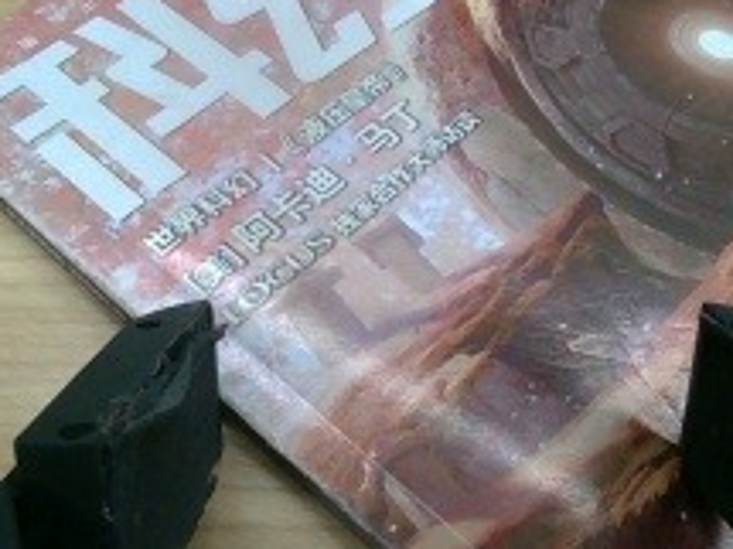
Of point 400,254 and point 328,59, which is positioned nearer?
point 400,254

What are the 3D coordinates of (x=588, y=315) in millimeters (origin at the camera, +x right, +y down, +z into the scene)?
(34, 6, 113)

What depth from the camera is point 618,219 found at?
12.9cm

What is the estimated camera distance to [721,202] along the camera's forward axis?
0.134 m

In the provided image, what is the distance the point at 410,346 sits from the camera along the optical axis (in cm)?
10.6

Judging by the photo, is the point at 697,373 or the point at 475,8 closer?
the point at 697,373

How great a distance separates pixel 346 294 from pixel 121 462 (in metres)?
0.051

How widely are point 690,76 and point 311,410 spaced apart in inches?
4.62

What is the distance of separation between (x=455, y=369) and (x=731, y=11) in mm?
125

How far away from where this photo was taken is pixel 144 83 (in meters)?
0.145

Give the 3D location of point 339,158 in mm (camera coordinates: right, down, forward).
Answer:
(-5, -21, 134)

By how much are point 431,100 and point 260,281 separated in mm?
58

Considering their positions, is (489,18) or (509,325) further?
(489,18)

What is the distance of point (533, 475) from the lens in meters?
0.095

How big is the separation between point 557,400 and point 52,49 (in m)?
0.123

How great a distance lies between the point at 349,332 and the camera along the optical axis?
0.107m

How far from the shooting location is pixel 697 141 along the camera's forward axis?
14.6 cm

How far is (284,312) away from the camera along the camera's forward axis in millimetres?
109

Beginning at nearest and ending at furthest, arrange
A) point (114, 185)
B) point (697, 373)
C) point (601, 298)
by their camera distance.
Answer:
point (697, 373)
point (601, 298)
point (114, 185)

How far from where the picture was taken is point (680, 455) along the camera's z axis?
97mm

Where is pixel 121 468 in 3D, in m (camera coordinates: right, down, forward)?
(-0.022, 0.018, 0.067)

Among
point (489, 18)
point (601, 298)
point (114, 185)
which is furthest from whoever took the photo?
point (489, 18)
